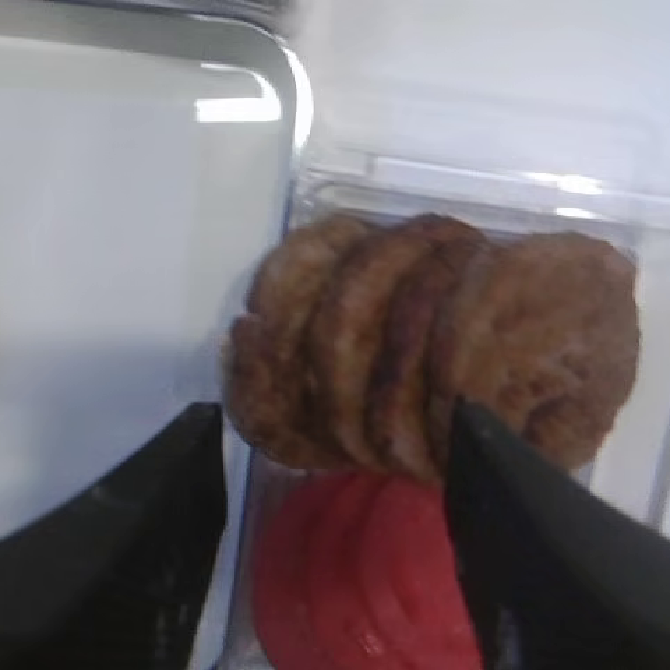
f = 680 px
> How far away along the pointing direction is the red round slice located at x=282, y=621 from the gripper fingertips?
A) 3 inches
B) 2 inches
A
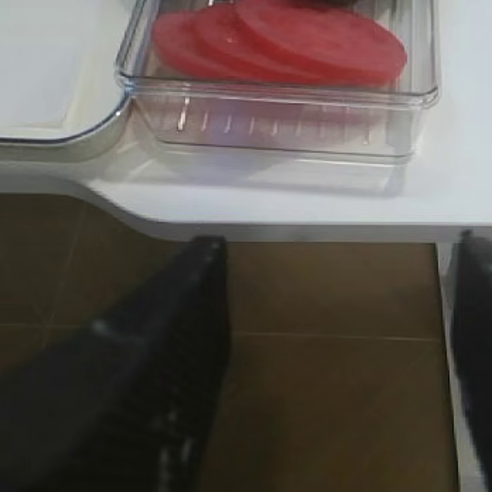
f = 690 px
> How far away along the pointing direction is the red tomato slice located at x=174, y=38 from the gripper fingertips?
A) 11 inches
B) 8 inches
B
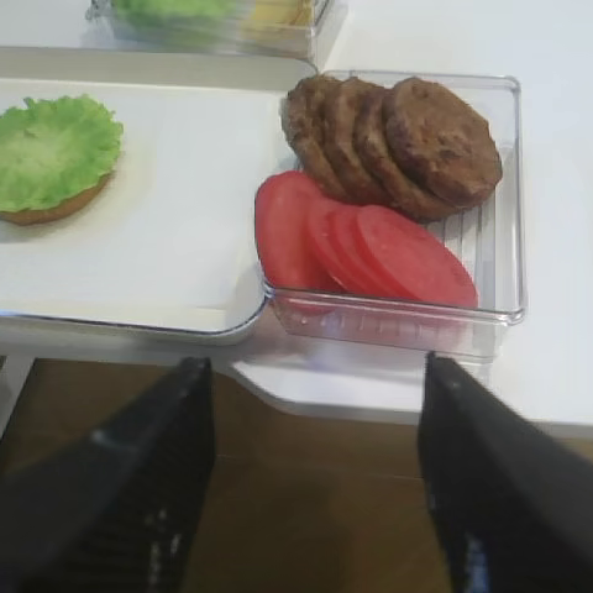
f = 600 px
> How far away along the pointing direction is the red tomato slice located at x=283, y=200 from the gripper fingertips?
A) 8 inches
B) 13 inches
A
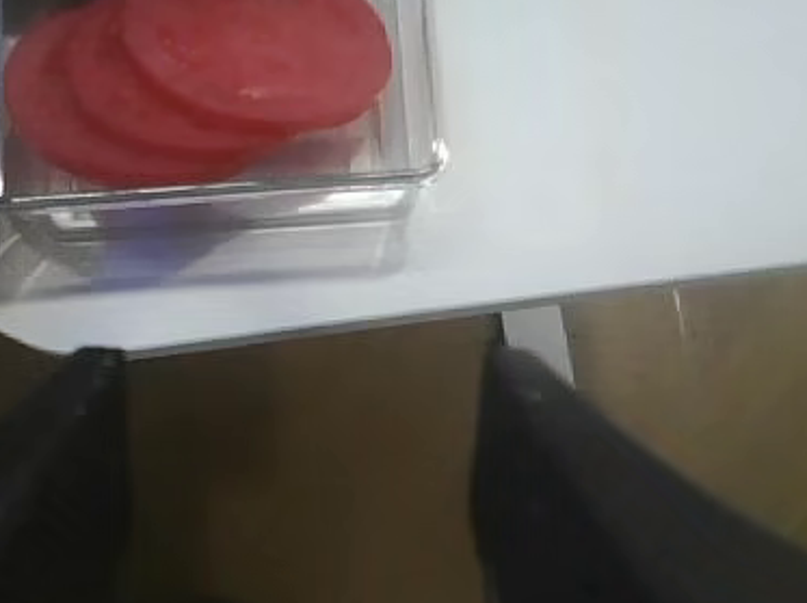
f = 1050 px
> How far away along the pointing direction is the red round slice located at x=271, y=46 from the gripper fingertips?
A) 8 inches
B) 5 inches
C) 3 inches
D) 14 inches
A
